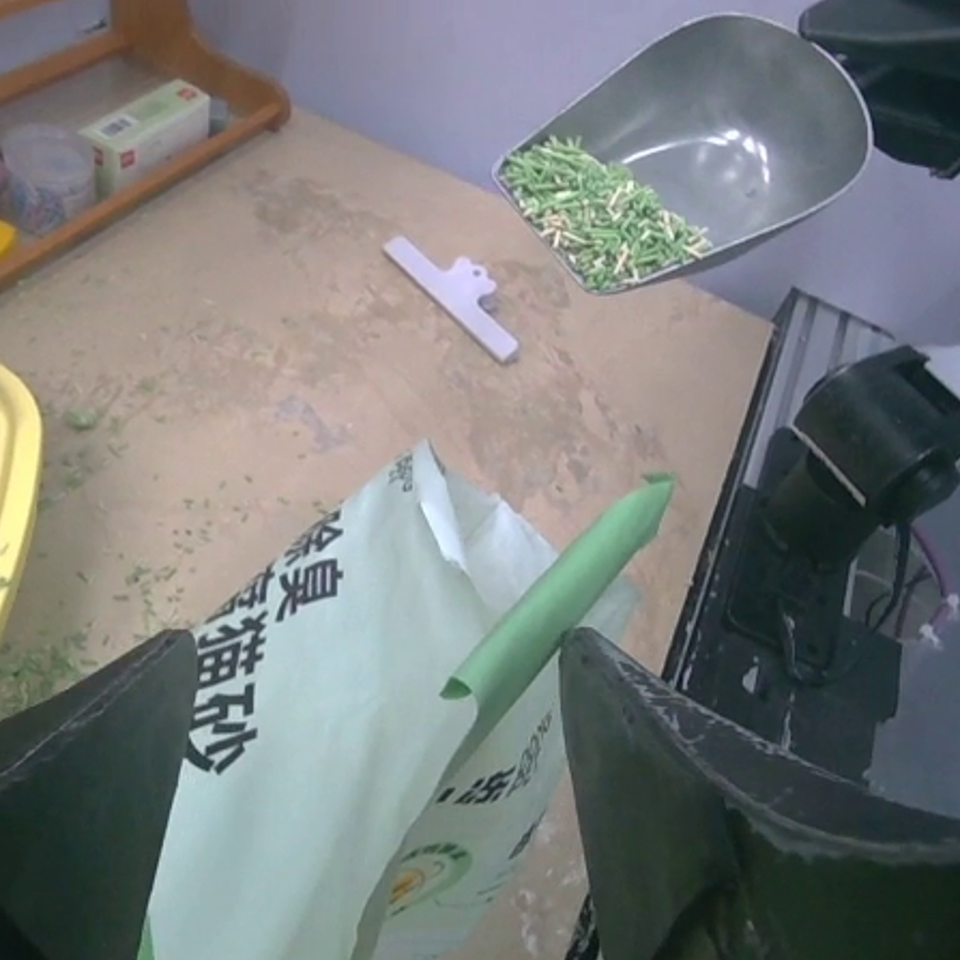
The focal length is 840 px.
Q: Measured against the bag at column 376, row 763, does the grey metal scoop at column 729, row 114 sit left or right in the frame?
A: right
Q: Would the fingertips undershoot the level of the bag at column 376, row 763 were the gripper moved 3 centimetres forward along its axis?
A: nope
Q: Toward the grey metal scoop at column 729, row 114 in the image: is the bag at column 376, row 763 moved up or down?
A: up
